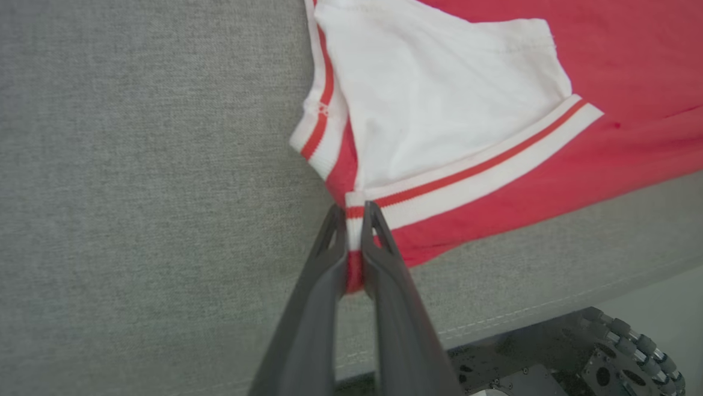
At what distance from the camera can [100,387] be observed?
11.9 cm

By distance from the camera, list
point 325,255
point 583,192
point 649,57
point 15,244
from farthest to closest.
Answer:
point 649,57 → point 583,192 → point 15,244 → point 325,255

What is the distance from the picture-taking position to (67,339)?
11.6 centimetres

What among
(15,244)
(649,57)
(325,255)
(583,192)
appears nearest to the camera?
(325,255)

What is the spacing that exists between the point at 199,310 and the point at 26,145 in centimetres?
10.1

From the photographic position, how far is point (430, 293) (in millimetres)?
152

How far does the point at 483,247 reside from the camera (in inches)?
6.23

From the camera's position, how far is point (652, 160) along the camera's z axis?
18.2 cm

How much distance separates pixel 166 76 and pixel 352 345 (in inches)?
6.01

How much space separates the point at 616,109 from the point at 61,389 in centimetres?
32.1

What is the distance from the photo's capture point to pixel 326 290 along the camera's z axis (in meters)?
0.071

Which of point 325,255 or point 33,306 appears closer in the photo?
point 325,255

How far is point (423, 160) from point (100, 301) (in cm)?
15.5

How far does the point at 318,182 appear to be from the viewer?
138mm

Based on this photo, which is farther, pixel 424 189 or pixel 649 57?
pixel 649 57

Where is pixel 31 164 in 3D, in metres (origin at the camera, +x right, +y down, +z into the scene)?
(-0.133, -0.014, 0.112)

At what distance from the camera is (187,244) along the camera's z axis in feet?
0.412

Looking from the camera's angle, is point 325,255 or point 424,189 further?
point 424,189

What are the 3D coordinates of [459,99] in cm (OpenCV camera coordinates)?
(5.4, -4.9, 14.6)

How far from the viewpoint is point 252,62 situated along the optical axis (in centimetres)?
13.4

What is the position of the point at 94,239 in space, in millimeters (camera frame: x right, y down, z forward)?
(-108, 17, 117)

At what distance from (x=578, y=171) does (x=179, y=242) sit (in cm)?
21.0

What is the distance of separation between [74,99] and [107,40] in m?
0.030
